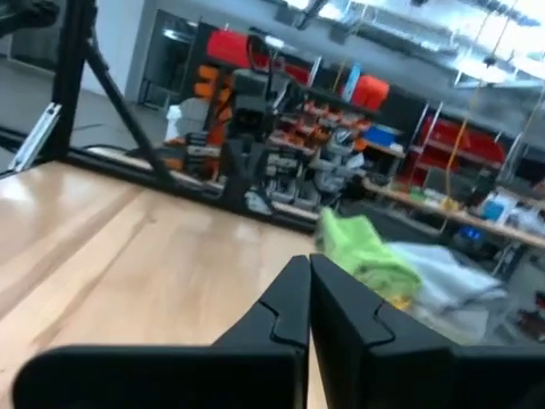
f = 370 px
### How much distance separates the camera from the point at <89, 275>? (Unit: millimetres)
406 mm.

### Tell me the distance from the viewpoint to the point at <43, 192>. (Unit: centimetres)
56.5 cm.

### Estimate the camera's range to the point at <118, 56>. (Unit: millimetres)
4936 mm.

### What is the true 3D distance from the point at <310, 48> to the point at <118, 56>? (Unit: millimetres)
2574 mm.

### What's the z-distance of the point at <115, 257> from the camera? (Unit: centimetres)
45.8 cm.

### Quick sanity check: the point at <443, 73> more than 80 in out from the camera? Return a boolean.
True

